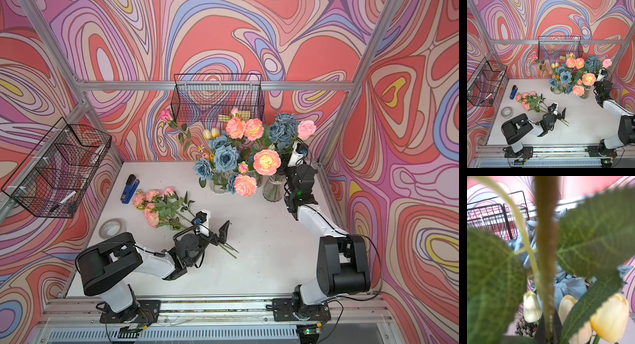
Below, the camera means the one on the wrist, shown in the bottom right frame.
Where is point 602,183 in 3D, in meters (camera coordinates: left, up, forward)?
(-0.169, 0.235, 0.309)

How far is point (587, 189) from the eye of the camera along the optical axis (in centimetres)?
32.0

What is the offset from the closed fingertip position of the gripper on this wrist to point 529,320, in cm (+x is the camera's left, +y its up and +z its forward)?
(3.2, -3.4, 4.6)

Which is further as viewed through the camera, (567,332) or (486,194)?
(486,194)

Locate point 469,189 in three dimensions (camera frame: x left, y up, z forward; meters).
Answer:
(0.318, 0.258, 0.365)

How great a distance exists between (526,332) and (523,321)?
29mm

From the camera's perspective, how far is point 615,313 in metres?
0.085

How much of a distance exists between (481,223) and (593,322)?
42.9cm

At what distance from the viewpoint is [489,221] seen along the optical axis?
340 mm

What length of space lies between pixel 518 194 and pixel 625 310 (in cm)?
42.5

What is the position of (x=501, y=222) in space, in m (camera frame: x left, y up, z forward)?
(0.181, 0.127, 0.345)

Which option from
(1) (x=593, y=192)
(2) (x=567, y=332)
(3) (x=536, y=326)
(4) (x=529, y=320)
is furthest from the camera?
(1) (x=593, y=192)

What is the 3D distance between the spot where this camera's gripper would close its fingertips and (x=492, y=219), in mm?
378

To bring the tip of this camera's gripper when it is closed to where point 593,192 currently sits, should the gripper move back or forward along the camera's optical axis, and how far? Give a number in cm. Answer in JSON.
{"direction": "forward", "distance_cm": 22.5}

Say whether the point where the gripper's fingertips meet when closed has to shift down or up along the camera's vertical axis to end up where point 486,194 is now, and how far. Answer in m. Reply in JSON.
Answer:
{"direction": "up", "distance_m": 0.288}

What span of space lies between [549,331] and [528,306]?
0.080 m

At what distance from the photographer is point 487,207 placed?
14.98 inches

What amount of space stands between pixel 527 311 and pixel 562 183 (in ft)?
1.223

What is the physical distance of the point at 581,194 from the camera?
32.7cm

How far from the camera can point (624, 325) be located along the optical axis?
86 mm

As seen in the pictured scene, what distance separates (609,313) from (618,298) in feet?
0.052

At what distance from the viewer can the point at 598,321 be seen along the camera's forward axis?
92 mm

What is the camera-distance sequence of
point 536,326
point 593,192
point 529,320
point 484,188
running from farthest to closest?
point 484,188 → point 593,192 → point 536,326 → point 529,320

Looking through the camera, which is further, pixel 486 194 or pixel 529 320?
pixel 486 194

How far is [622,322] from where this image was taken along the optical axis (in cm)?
8.4

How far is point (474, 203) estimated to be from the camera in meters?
0.380

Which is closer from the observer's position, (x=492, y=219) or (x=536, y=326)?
(x=536, y=326)
